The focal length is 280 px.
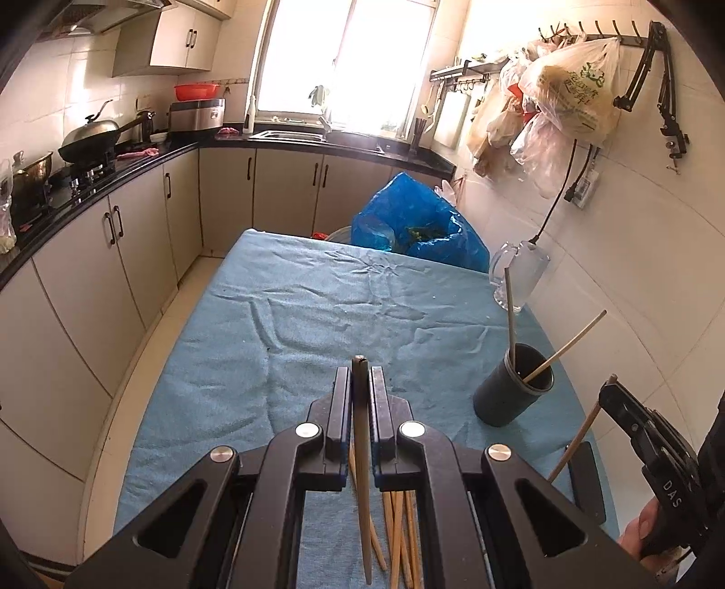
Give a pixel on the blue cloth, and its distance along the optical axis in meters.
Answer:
[317,317], 0.434 meters

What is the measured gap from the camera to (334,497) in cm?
23.6

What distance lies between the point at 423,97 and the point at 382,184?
827mm

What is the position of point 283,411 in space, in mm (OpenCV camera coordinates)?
(-90, 127, 300)

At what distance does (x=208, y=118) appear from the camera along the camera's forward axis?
1.08 metres

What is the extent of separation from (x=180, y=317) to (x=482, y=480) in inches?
59.95

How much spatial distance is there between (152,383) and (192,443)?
100.4 cm

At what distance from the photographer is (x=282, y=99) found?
156.4 cm

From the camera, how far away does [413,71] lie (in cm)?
144.0

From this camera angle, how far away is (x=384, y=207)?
80.8 cm

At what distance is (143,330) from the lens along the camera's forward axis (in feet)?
3.33

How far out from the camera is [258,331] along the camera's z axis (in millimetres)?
383

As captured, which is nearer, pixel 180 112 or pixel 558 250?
pixel 558 250

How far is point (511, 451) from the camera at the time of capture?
64 mm

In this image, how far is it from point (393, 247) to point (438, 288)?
0.34 metres

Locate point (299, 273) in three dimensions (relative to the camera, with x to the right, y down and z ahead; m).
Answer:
(-0.114, -0.056, 0.511)

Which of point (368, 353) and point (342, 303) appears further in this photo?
point (342, 303)

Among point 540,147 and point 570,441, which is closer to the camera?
point 570,441
